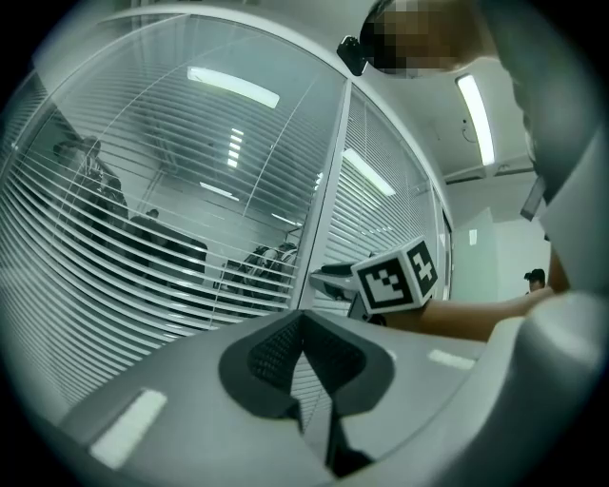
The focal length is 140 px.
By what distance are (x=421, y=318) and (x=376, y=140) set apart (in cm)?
81.2

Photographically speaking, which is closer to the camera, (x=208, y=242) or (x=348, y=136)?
(x=208, y=242)

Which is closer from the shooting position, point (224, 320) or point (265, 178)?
point (224, 320)

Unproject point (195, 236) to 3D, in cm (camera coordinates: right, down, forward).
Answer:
(-19.7, -1.1, 22.6)

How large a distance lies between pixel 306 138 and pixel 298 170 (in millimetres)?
128

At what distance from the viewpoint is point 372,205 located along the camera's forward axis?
0.493m

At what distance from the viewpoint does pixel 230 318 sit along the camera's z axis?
9.52 inches

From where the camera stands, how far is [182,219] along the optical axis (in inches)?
8.47

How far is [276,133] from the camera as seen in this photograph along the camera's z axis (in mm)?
324

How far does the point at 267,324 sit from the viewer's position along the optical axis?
7.7 centimetres

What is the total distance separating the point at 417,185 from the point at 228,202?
1141mm

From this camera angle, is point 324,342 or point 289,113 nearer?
point 324,342

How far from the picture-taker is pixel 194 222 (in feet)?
0.739

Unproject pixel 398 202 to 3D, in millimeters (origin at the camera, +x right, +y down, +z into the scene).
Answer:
(457, -197, 611)

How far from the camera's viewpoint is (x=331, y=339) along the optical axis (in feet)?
0.236

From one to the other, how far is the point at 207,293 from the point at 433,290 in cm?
34.2

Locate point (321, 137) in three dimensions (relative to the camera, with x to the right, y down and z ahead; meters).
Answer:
(0.055, -0.338, 0.399)

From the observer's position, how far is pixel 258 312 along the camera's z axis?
26.8 cm

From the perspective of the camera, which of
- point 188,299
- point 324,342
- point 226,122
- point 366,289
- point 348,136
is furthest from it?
point 348,136

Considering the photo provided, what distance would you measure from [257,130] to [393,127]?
3.268 ft

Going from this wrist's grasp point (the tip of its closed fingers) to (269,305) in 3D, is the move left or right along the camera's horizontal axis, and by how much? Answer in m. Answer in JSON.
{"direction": "left", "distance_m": 0.079}

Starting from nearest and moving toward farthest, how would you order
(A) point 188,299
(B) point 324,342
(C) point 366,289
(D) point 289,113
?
(B) point 324,342 < (C) point 366,289 < (A) point 188,299 < (D) point 289,113

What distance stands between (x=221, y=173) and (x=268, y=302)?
11.18 inches

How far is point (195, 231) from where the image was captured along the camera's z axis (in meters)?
0.226

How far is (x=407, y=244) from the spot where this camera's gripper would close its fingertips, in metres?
0.111

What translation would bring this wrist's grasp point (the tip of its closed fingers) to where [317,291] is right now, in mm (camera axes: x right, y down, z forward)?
(25, 66, 227)

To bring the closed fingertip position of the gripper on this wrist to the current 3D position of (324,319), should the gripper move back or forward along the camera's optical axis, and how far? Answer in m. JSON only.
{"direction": "back", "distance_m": 0.023}
